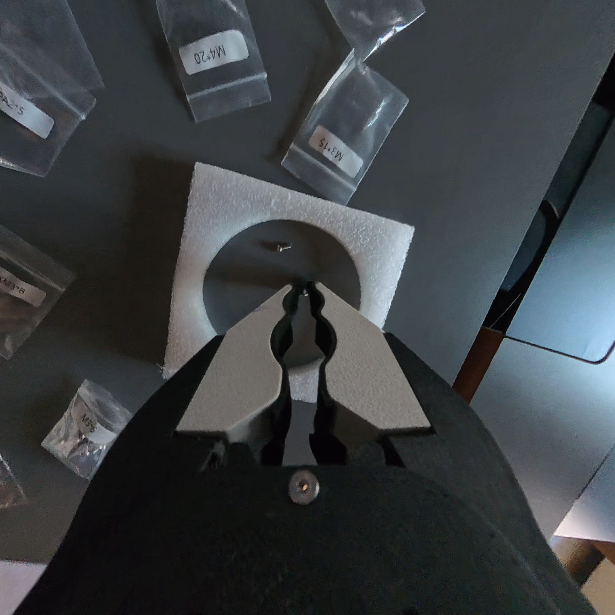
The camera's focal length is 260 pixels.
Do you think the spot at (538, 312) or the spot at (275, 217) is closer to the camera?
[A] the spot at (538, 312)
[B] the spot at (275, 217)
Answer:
B
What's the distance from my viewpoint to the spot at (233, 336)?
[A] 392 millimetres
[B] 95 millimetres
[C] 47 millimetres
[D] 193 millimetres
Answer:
B
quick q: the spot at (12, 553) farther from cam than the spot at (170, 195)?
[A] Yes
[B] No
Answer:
A
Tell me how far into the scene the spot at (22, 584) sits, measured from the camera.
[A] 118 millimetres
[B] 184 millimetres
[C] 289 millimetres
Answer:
B
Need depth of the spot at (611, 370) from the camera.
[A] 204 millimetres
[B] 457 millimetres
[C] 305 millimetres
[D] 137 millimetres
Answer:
A
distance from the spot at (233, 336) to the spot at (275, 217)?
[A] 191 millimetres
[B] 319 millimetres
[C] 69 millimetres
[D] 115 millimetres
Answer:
C
